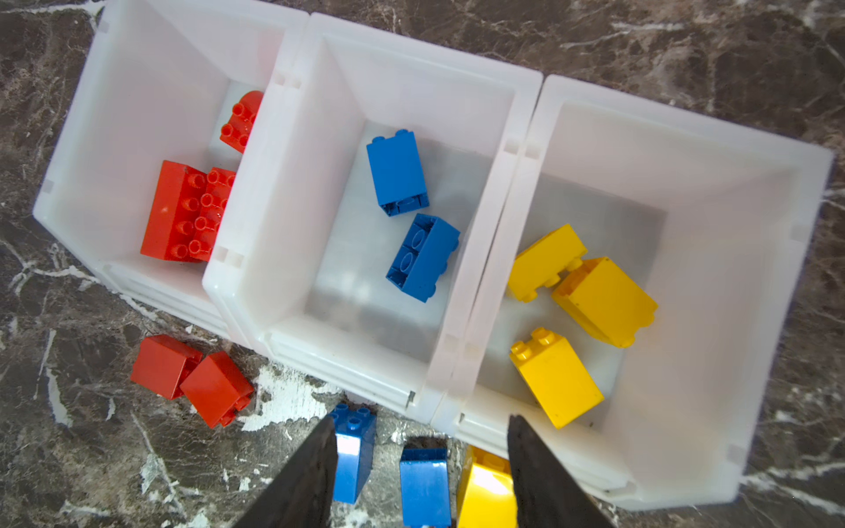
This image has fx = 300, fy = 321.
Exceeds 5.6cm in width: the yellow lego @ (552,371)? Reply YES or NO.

NO

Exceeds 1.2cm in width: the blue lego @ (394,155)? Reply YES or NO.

YES

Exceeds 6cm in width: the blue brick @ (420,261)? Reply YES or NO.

NO

